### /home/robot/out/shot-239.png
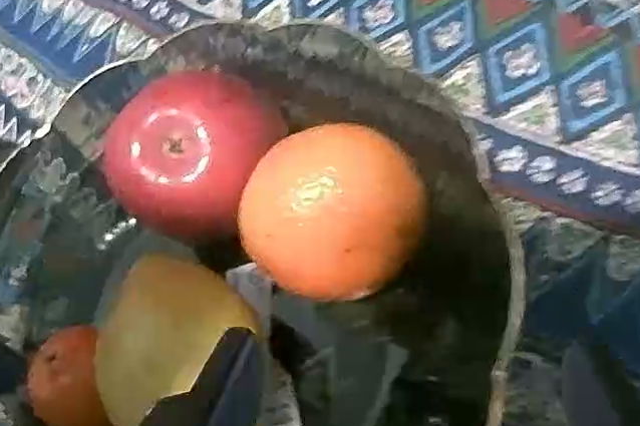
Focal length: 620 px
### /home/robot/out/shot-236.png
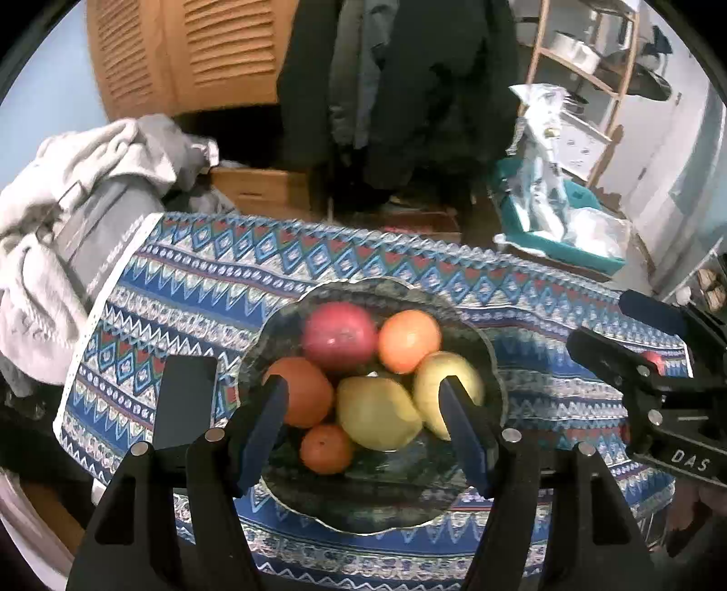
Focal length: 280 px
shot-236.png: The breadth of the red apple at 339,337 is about 7 cm.
